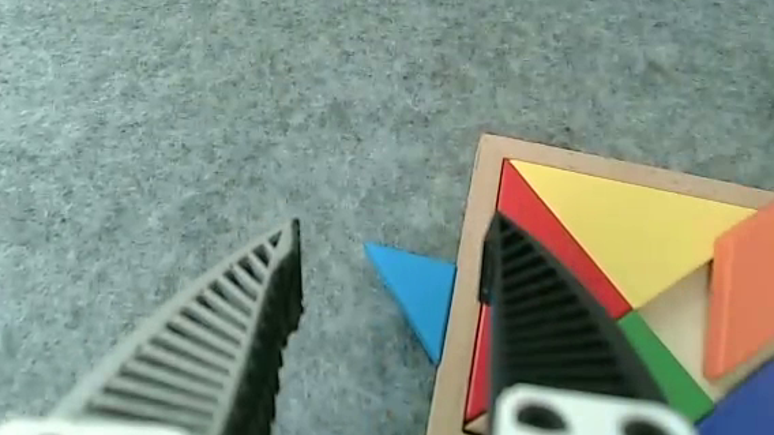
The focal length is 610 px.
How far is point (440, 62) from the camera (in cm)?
27.7
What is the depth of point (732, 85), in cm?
26.9
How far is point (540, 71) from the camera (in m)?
0.27
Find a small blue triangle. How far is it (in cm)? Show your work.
Location: (417, 281)
Endpoints: (400, 304), (454, 271)
Span in pixels = √((454 - 400)² + (304 - 271)²) = 63 px
Actual span ≈ 2.3 cm
Distance from the camera = focal length × actual span / span in pixels = 610 × 2.3 / 63 = 22.3 cm
